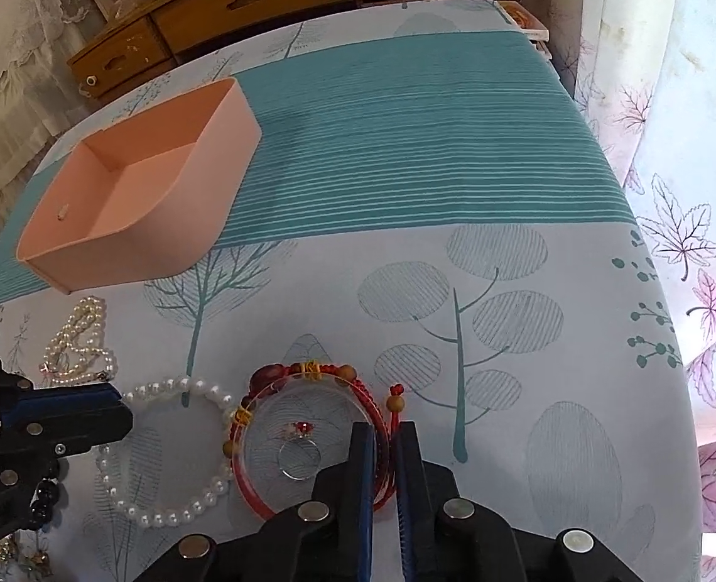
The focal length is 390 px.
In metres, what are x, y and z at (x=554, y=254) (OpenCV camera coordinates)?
(0.076, -0.016, 0.137)

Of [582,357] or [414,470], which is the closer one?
[414,470]

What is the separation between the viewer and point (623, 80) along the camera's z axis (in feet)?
1.033

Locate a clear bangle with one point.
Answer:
(294, 432)

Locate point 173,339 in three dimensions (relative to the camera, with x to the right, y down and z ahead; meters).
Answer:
(-0.084, 0.020, 0.160)

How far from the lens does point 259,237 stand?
0.582 feet

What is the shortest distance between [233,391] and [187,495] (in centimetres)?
4.6

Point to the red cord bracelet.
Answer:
[301, 372]

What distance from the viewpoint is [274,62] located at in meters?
0.294

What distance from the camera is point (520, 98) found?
193mm

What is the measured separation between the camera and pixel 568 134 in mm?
170

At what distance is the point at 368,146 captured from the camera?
19.4 cm

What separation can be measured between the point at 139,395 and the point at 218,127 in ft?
0.462

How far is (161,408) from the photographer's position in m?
0.144

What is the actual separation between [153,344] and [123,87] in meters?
1.099

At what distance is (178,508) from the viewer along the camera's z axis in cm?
11.9

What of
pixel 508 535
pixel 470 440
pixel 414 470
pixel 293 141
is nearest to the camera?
pixel 508 535

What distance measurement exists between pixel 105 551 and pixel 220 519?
0.072 m
